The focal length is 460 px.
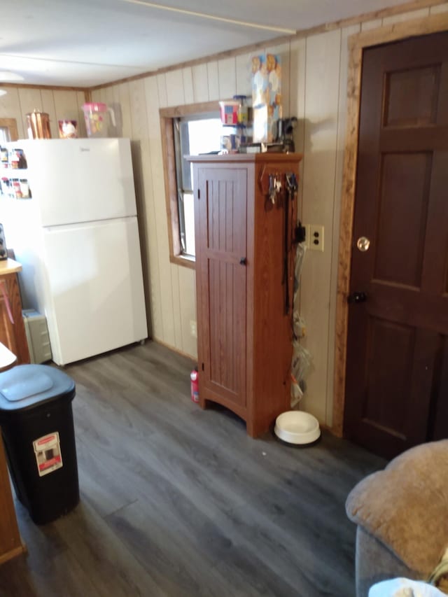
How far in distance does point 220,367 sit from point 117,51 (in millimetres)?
1931

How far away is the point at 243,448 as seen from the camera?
8.42 feet

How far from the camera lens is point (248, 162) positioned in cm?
221

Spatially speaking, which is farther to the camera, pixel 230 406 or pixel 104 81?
pixel 104 81

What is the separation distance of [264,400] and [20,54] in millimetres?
2436

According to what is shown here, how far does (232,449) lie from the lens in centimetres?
256

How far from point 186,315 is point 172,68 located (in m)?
1.78

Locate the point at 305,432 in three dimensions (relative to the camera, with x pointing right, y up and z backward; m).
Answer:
(0.46, -0.76, -2.59)

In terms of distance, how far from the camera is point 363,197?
86.6 inches

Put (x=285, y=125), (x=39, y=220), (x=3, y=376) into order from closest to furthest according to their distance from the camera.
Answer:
(x=3, y=376) → (x=285, y=125) → (x=39, y=220)

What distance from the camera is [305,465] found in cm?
242

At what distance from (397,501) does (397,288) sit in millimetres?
1119

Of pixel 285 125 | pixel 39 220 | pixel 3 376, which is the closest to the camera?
pixel 3 376

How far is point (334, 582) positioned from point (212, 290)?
1.54 metres

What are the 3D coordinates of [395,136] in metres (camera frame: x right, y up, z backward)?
(0.76, 0.72, -2.03)

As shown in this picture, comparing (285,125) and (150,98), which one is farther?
(150,98)

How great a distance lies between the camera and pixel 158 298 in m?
3.89

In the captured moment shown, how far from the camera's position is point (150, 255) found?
12.6 feet

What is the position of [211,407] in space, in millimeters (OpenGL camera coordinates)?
(-80, -715, -2982)

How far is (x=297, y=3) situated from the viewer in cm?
185

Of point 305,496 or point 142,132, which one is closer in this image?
point 305,496

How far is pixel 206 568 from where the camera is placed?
5.99 feet

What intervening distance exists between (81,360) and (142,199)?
1407 millimetres
